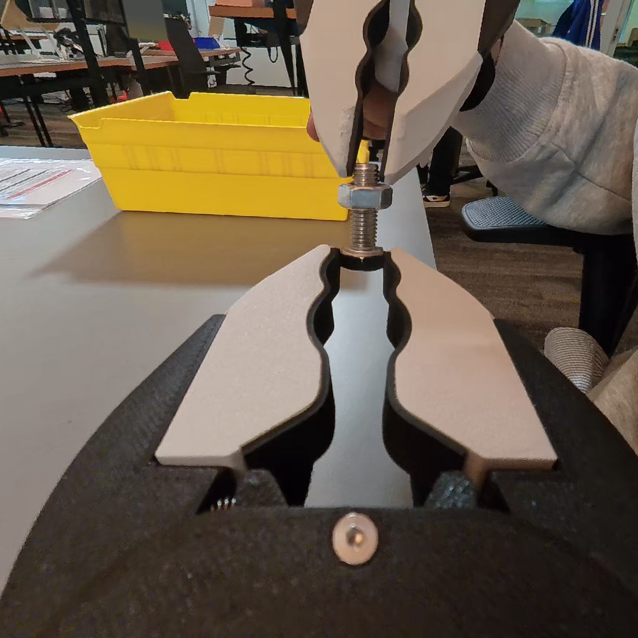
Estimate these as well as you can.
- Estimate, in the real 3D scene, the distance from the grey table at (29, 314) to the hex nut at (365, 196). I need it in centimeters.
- 29.8 cm
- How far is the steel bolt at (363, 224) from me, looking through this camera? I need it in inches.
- 5.0 in
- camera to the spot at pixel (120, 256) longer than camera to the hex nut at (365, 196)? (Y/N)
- Y
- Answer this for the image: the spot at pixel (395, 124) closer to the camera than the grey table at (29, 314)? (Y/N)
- Y
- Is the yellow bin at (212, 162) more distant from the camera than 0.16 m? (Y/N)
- Y
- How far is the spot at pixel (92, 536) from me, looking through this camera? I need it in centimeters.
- 6.2 cm
